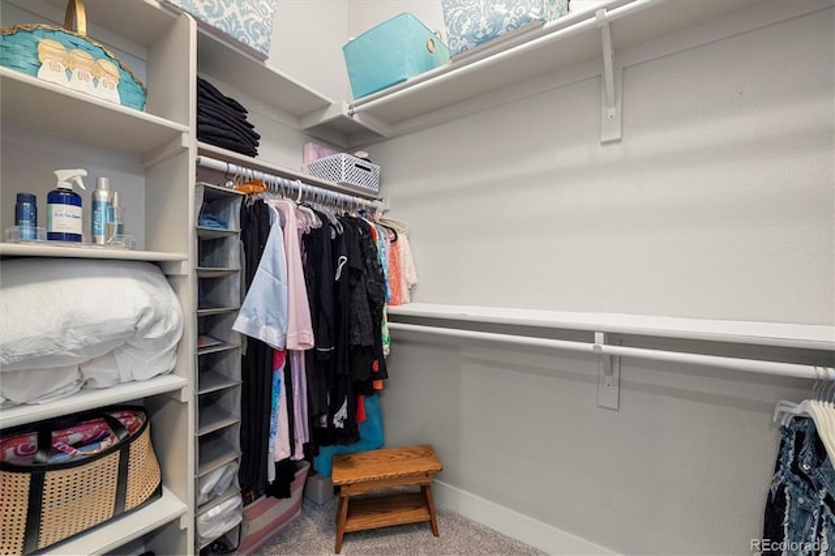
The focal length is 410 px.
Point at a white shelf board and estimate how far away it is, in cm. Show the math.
Pixel: (278, 170)
Opposite edges: (197, 146), (379, 197)
Apparent size = sqrt((379 - 197)^2 + (197 - 146)^2) = 189 px
Physical size ≈ 74.5 cm
Distance from the camera = focal length * physical size / apparent size = 410 * 74.5 / 189 = 161.6 cm
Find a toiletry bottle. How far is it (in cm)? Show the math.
Pixel: (65, 206)
Opposite edges: (61, 240), (69, 170)
Apparent size = sqrt((69 - 61)^2 + (240 - 170)^2) = 70 px
Physical size ≈ 21.4 cm
Distance from the camera = focal length * physical size / apparent size = 410 * 21.4 / 70 = 125.3 cm
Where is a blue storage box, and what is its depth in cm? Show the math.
Pixel: (392, 54)
Opposite edges: (349, 71), (437, 37)
Apparent size = sqrt((437 - 349)^2 + (71 - 37)^2) = 94 px
Physical size ≈ 42.5 cm
Distance from the camera = focal length * physical size / apparent size = 410 * 42.5 / 94 = 185.4 cm
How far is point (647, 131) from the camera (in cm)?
159.5
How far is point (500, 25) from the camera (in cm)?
155.4
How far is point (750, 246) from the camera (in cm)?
143.0
